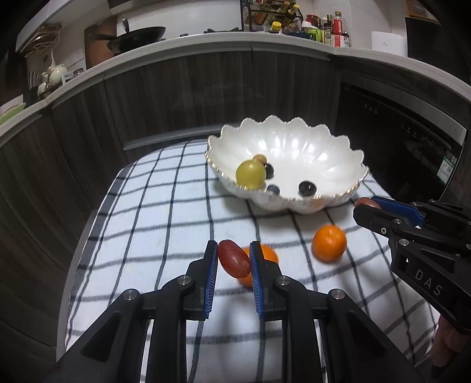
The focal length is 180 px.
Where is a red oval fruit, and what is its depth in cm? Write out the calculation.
Location: (234, 261)
Endpoints: (222, 267), (243, 250)
Span in pixels = √((243 - 222)² + (267 - 250)²) = 27 px
Physical span ≈ 1.7 cm
Depth = focal length × physical span / span in pixels = 180 × 1.7 / 27 = 11.3 cm
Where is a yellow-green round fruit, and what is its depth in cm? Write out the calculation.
Location: (250, 173)
Endpoints: (235, 174), (265, 174)
Span in pixels = 265 - 235 = 30 px
Physical span ≈ 4.7 cm
Depth = focal length × physical span / span in pixels = 180 × 4.7 / 30 = 28.2 cm
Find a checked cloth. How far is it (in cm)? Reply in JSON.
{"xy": [165, 204], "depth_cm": 28.8}
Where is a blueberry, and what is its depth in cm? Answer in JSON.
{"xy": [306, 188], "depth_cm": 26.2}
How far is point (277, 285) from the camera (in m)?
0.07
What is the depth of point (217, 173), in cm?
23.4
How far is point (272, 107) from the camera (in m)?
0.68
